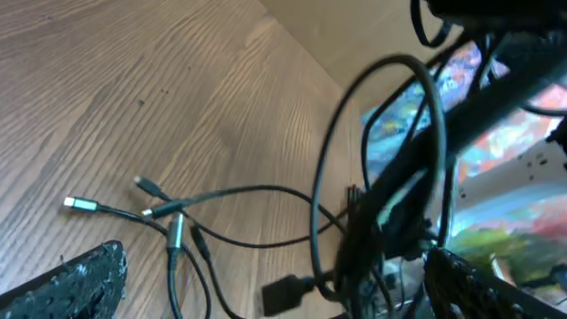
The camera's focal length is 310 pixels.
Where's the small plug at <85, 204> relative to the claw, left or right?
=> Left.
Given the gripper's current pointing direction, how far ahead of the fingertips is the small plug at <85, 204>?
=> 18.1 cm.
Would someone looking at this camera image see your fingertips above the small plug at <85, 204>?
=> No.
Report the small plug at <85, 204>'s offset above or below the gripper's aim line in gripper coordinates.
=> 11.4 cm down.
